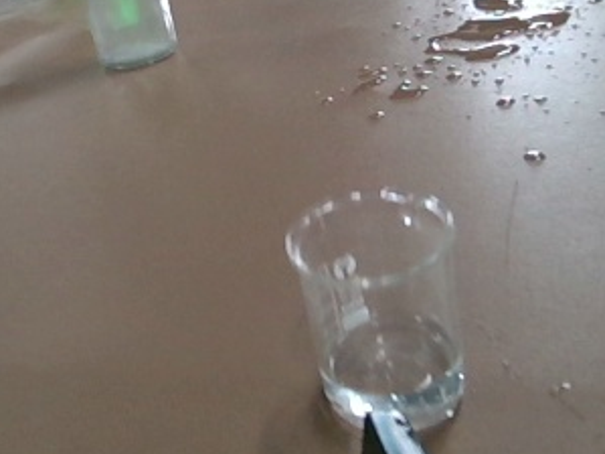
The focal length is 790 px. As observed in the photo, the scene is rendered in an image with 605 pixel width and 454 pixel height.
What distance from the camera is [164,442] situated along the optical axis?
259 millimetres

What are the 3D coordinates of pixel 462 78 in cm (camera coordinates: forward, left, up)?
(50.6, -10.0, 9.5)

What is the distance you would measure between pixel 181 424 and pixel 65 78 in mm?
478

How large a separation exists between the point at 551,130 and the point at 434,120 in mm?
65

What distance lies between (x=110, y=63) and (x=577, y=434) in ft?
1.706

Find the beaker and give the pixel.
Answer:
(379, 307)

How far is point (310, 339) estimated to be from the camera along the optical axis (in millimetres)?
295

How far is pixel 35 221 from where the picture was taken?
0.417 m

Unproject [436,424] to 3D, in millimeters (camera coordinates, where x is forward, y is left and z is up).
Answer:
(251, -39, -59)

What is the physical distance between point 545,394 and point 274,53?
1.381 ft

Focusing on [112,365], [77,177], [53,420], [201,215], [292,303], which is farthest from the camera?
[77,177]

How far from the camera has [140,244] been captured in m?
0.378

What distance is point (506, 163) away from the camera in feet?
1.290

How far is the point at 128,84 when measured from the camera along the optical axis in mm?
616

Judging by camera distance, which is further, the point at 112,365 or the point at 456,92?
the point at 456,92

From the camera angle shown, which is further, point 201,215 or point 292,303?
point 201,215

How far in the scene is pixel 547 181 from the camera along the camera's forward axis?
1.225 ft

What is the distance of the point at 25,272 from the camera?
0.370 meters
